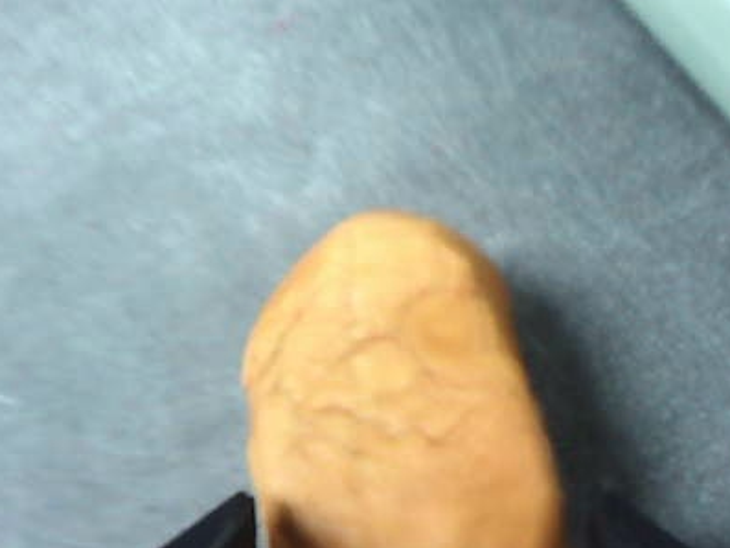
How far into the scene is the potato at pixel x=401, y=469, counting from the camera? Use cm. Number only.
10.6
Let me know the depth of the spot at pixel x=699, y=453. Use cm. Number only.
15.7
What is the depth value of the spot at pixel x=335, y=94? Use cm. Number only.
21.6
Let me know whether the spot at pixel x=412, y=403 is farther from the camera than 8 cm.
Yes
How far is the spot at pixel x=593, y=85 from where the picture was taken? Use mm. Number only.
197
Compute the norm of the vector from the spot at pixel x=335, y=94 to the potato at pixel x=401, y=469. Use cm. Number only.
13.1
